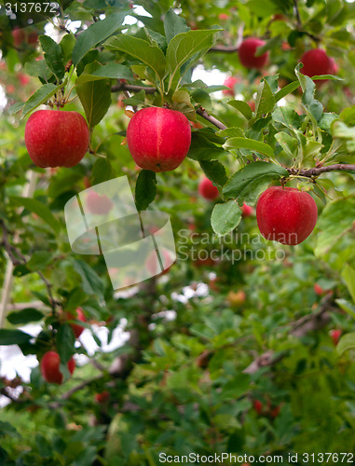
width of the green leaf at pixel column 94, row 97 in scene (metres) = 0.039
the ripe red apple at pixel column 158, row 138 grip opening (metres) = 0.076
length (the green leaf at pixel column 94, row 97) (metres) = 0.076
